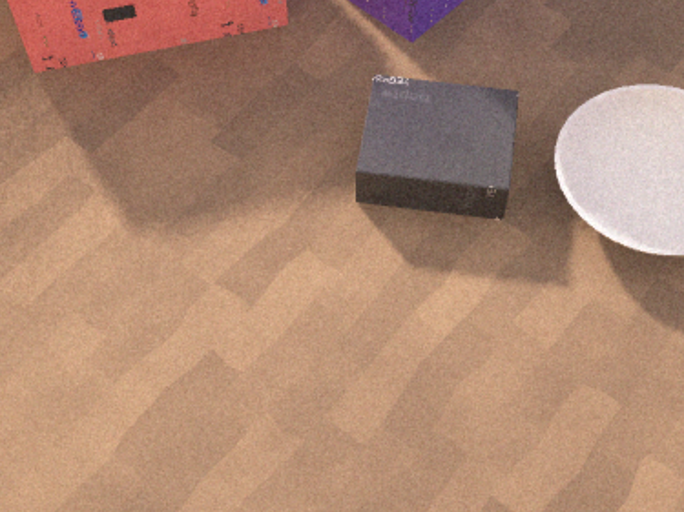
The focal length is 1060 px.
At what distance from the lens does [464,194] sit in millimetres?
566

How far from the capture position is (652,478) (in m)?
0.499

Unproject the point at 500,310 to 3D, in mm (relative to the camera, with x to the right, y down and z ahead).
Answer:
(83, 29, 550)

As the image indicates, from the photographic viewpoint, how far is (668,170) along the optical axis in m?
0.594

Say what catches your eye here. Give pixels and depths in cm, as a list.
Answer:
- bowl (663,170): 59.4 cm
- box (436,146): 57.3 cm

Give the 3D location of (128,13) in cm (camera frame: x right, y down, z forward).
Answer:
(-12.2, -13.9, 62.3)

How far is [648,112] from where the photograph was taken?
604 mm

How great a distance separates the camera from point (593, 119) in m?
0.598

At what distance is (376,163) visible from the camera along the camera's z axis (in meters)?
0.567

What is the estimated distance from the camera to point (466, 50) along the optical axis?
0.650 m

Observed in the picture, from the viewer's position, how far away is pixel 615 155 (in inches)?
23.62
